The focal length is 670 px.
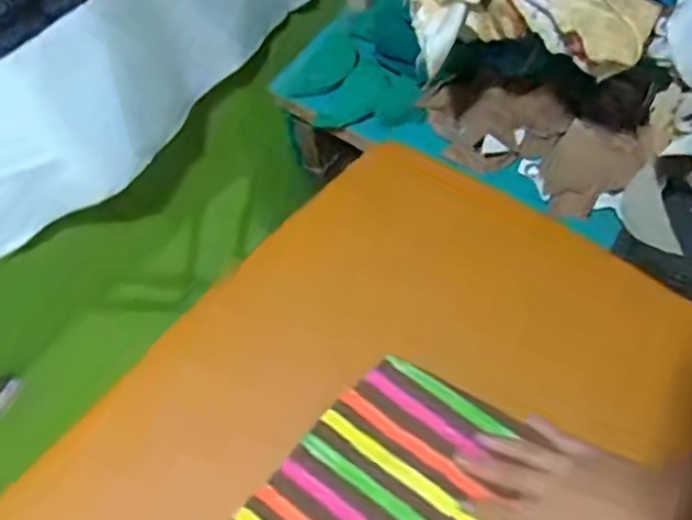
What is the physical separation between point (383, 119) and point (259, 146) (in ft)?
1.253

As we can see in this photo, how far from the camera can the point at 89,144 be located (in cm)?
83.0

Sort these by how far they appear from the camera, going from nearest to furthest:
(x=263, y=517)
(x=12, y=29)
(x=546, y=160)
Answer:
(x=263, y=517) < (x=12, y=29) < (x=546, y=160)

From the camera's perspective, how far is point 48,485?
0.758 metres

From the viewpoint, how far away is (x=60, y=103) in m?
0.790

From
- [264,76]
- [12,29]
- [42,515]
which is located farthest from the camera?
[264,76]

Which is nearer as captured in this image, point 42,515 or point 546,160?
point 42,515

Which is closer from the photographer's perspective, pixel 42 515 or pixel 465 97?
pixel 42 515

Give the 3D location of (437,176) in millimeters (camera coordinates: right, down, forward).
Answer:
(101, -93, 725)

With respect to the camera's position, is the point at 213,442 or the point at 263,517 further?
the point at 213,442

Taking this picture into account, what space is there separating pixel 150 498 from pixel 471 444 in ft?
1.337

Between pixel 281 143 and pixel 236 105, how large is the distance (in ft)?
0.343

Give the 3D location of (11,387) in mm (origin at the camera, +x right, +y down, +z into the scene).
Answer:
(-444, 165, 982)

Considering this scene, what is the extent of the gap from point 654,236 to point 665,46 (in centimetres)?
27.1

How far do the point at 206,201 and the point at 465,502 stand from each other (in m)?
0.834

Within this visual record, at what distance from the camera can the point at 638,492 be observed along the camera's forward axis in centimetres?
49.6

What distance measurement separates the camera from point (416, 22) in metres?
0.659

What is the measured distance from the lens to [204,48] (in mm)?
957

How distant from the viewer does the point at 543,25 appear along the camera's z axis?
0.598 meters

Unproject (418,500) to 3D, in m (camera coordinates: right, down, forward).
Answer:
(0.058, 0.184, 0.542)

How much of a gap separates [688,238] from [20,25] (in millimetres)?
741

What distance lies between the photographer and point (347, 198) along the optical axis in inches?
29.88

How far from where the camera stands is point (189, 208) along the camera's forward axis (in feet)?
4.048
